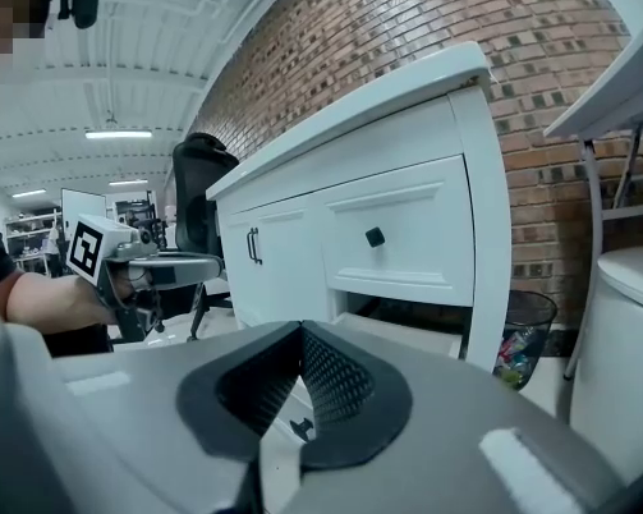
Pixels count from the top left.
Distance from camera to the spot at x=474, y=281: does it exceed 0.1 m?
Yes
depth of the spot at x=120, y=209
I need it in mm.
2819 mm
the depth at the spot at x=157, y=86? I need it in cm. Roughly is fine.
150 cm
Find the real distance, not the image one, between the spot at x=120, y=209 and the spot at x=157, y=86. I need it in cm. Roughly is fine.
284 cm
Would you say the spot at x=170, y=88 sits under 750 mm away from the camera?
No
